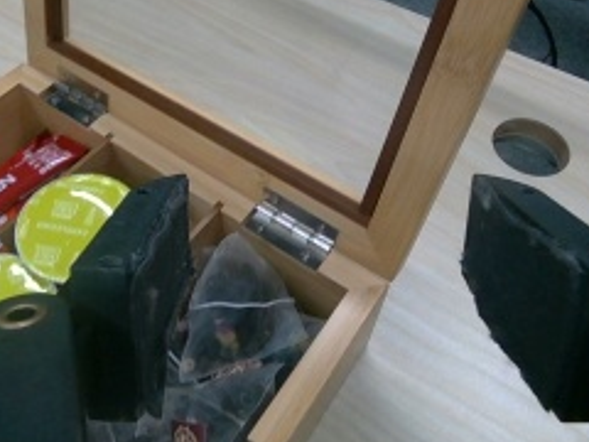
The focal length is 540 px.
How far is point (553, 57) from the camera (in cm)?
133.3
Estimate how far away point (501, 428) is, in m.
0.250
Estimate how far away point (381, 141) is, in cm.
20.5
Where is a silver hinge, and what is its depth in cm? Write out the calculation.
Pixel: (281, 219)
Edge pixels: (255, 207), (329, 251)
Apparent span = √((329 − 255)² + (251 − 207)²) = 86 px
True span ≈ 3.8 cm
Distance = focal length × true span ÷ apparent span = 540 × 3.8 ÷ 86 = 23.9 cm
